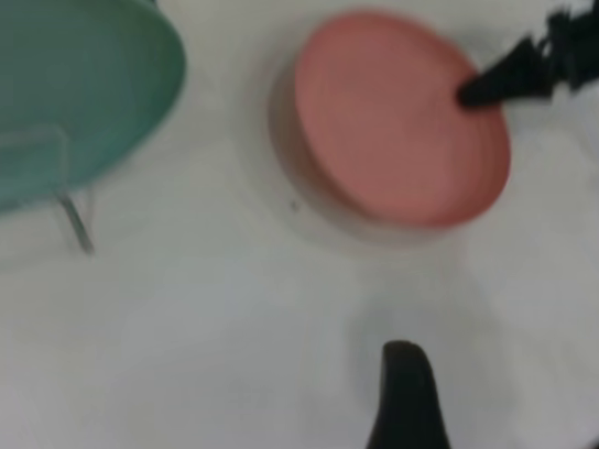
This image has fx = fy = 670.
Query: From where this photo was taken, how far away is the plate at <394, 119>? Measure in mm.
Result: 547 millimetres
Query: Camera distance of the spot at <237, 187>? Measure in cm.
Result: 49.4 centimetres
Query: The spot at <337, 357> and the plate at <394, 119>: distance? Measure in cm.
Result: 20.0 centimetres
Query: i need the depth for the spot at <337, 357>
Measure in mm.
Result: 475 millimetres
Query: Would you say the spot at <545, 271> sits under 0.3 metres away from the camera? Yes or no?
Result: no
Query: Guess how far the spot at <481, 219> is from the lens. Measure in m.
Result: 0.580 metres
